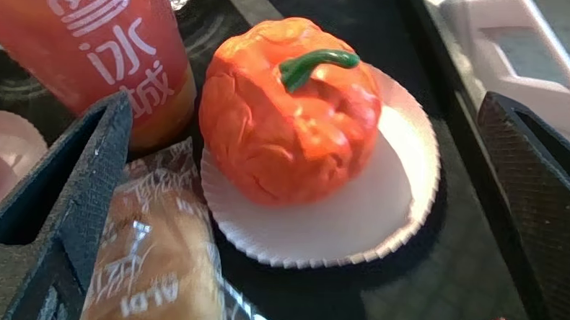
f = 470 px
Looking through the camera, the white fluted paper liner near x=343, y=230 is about 18.9 centimetres away.
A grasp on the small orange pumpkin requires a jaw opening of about 6.9 centimetres.
